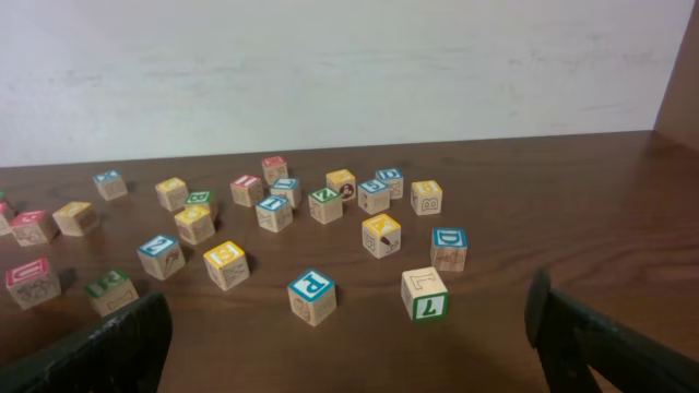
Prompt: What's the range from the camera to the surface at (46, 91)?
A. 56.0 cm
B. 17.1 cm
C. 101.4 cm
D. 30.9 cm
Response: A

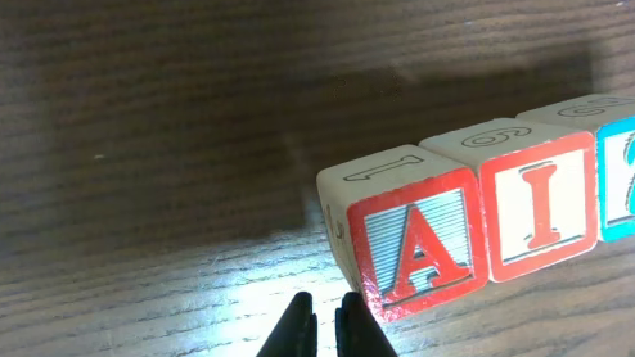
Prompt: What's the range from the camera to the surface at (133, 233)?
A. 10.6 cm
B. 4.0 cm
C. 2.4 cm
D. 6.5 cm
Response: A

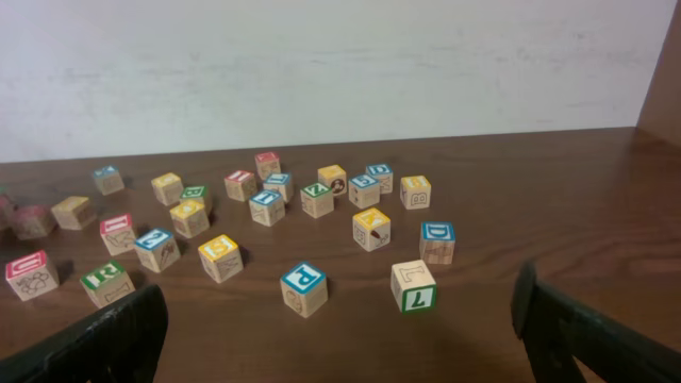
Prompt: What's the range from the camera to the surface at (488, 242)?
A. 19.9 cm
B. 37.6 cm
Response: B

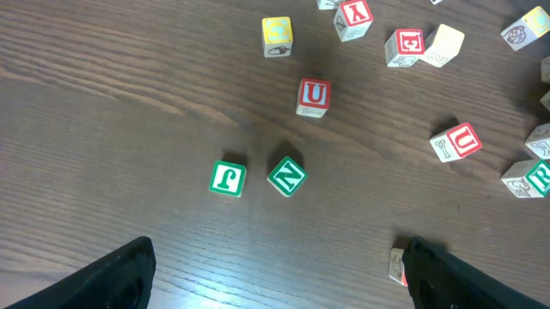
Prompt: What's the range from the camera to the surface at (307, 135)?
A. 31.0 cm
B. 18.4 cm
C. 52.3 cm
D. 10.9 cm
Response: A

